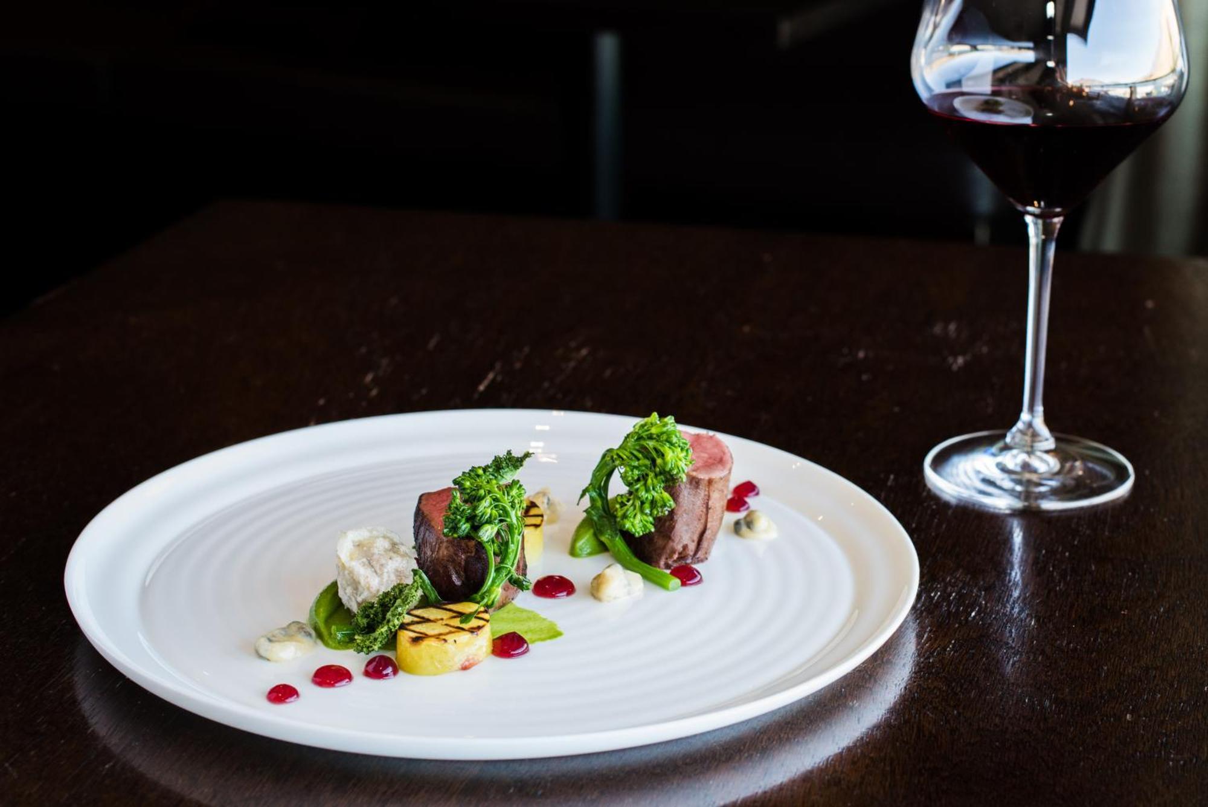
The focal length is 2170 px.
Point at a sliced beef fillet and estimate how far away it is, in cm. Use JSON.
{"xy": [691, 509], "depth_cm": 73.8}
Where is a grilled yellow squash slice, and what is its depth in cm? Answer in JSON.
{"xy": [442, 639], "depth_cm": 66.5}
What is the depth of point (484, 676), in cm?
66.6
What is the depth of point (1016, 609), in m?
0.736
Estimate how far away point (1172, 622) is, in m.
0.727
